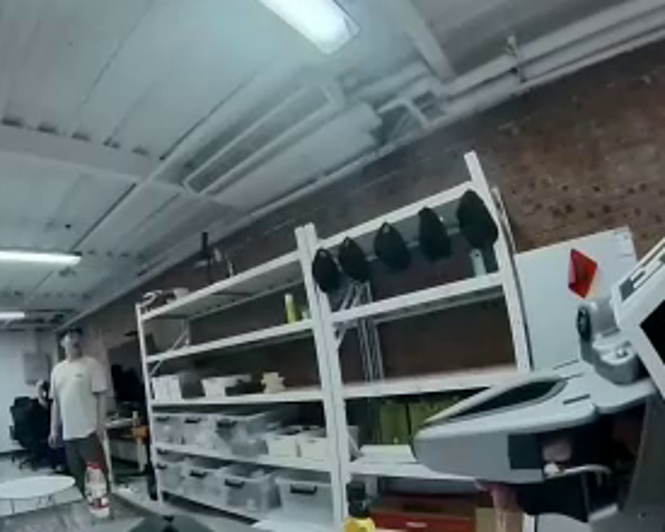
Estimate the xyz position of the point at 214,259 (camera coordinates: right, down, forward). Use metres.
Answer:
(-0.983, -0.073, 3.053)

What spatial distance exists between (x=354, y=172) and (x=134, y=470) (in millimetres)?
4133

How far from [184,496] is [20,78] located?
134.45 inches

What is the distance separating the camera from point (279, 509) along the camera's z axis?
2150 mm

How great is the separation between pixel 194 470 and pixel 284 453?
89.0 centimetres

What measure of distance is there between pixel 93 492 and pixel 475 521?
192.7 centimetres

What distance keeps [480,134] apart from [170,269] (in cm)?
326.0

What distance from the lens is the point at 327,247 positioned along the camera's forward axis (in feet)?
7.25

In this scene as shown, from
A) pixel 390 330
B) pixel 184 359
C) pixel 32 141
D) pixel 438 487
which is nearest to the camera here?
pixel 32 141

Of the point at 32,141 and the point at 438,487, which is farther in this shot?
the point at 438,487

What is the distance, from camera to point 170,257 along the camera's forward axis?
12.985 feet

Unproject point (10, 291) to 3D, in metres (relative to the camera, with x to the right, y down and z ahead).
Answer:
(-4.560, 0.176, 3.919)

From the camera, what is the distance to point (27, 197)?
2.37 metres

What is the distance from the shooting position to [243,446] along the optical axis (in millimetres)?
2259

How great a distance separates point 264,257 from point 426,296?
5.675ft

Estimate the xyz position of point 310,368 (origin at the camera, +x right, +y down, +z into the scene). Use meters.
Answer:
(-0.138, 0.781, 2.818)

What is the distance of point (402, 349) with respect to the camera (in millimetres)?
2605

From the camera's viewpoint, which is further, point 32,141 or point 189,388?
point 189,388

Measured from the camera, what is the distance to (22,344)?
4391 millimetres

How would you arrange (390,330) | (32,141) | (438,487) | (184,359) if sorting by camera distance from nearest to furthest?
(32,141) → (438,487) → (390,330) → (184,359)

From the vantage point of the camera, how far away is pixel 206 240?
2.96 m

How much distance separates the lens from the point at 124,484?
3.10 m

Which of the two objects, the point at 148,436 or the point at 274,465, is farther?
the point at 148,436
